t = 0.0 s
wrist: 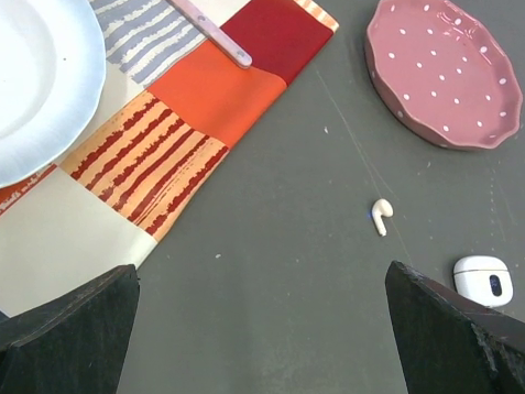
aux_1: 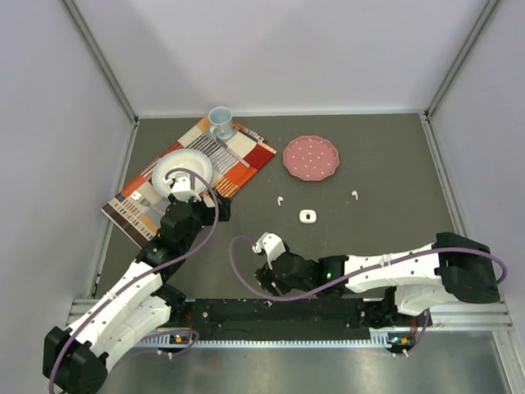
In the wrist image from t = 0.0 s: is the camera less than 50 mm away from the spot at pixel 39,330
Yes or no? No.
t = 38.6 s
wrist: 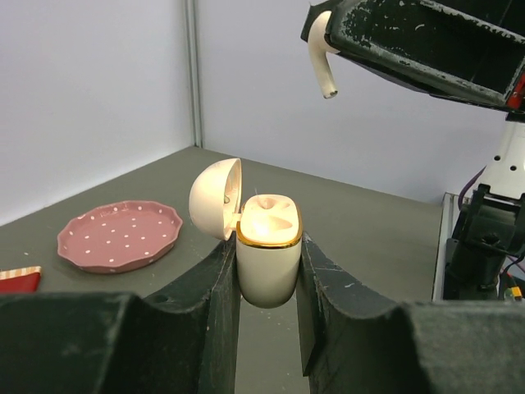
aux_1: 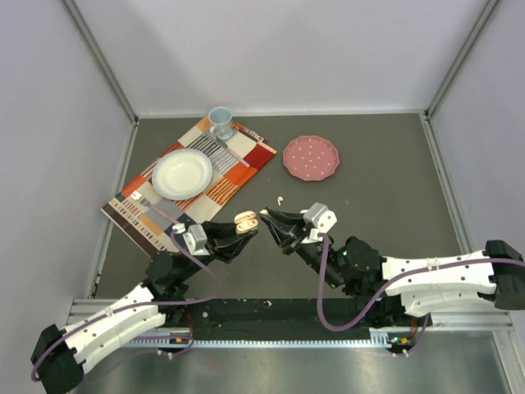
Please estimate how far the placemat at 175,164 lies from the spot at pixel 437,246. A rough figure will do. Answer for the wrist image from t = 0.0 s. That's roughly 243 mm.
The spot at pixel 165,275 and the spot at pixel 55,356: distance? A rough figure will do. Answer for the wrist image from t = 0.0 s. Roughly 205 mm in a straight line.
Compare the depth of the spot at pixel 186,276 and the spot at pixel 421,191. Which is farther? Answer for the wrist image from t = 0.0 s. The spot at pixel 421,191 is deeper.
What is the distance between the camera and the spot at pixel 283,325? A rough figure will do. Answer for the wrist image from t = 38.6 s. Approximately 407 mm.
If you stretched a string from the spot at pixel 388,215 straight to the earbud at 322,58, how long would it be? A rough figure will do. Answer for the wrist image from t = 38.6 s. Approximately 589 mm.
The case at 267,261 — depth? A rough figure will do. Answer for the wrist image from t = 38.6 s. About 101 mm from the camera.
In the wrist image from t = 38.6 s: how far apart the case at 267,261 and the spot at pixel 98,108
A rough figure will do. Close to 756 mm.
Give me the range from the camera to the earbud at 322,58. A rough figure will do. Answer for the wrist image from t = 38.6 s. Estimated at 125 mm.
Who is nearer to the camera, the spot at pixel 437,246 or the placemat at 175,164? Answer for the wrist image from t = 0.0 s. The placemat at 175,164 is in front.
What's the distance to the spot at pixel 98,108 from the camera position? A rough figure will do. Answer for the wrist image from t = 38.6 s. The spot at pixel 98,108 sits about 717 mm away.
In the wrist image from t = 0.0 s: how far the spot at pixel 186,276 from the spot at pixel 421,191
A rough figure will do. Straight line: 237 mm.
